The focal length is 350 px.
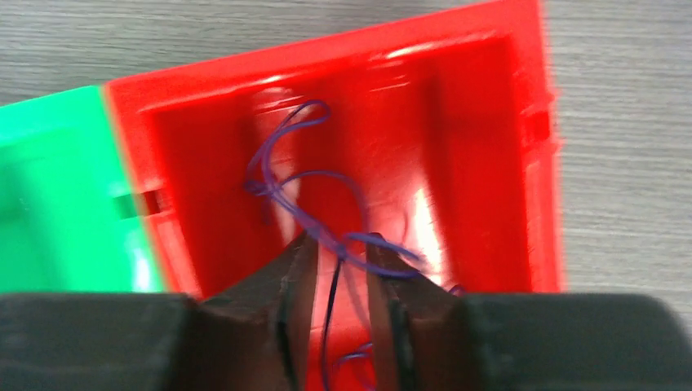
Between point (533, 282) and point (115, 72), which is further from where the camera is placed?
point (115, 72)

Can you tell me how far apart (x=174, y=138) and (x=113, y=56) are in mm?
96

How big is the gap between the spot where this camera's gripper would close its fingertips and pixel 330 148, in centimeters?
4.8

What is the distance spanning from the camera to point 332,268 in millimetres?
188

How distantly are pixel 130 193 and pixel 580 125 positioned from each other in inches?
7.73

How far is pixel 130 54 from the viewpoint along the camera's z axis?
0.558ft

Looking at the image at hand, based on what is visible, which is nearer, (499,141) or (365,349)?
(499,141)

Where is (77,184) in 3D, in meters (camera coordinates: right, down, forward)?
(-0.139, -0.006, 0.180)

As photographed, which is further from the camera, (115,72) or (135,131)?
(115,72)

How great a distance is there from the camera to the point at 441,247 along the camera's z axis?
0.600 feet

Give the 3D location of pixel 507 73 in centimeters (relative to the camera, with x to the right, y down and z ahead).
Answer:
(4.5, -3.5, 10.0)

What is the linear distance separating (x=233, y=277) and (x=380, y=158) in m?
0.088

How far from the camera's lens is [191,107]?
0.108 metres

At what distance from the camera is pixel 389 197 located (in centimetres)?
18.0

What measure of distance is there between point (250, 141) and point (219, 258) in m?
0.062

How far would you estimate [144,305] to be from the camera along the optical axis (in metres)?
0.033

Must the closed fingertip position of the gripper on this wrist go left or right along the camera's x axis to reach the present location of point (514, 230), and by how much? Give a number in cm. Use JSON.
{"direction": "right", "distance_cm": 5.7}

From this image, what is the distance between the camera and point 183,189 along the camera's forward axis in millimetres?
114

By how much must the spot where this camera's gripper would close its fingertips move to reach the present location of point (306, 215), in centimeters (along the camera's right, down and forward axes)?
(-1.8, -0.7, 3.2)

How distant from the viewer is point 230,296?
0.078 metres

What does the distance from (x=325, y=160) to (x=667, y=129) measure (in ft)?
0.561

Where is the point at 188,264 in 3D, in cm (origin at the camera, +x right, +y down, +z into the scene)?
(-5.0, 2.1, 11.0)

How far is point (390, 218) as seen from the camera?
18.2 cm

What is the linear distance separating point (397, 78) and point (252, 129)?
0.240 ft

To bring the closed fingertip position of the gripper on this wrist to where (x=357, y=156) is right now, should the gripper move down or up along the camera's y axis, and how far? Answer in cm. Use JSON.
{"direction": "up", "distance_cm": 3.7}
